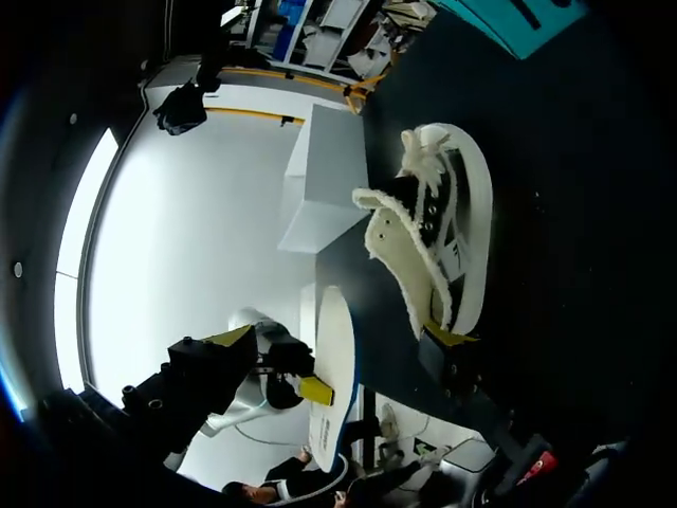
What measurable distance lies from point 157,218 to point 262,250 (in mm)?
895

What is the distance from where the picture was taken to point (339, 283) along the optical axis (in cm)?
57.4

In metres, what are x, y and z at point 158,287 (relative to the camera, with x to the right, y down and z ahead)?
(-1.277, 0.254, 1.164)

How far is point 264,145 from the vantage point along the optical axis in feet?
5.326

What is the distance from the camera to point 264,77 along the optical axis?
166.5 cm

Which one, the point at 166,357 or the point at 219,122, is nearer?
the point at 166,357

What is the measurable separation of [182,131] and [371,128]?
1394 millimetres

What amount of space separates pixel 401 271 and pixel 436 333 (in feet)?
0.501

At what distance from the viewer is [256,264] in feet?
4.863

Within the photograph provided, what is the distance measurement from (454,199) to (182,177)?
185.2 cm

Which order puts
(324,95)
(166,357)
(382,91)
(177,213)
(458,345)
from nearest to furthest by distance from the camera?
(458,345), (382,91), (166,357), (177,213), (324,95)

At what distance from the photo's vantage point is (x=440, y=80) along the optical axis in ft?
0.833

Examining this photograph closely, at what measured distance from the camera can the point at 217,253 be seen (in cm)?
138.6

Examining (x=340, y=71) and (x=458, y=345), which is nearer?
(x=458, y=345)

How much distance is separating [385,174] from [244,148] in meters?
1.596

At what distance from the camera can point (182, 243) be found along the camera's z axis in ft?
4.253

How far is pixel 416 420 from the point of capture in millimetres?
1111

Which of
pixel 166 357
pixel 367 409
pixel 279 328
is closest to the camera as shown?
pixel 279 328

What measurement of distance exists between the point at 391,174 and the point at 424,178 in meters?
0.209

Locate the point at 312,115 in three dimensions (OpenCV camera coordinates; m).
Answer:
(-0.066, -0.320, 0.458)

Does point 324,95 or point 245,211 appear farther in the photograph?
point 324,95

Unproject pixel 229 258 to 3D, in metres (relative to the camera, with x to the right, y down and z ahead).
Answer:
(-0.771, 0.053, 1.411)

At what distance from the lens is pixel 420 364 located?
27.1 centimetres
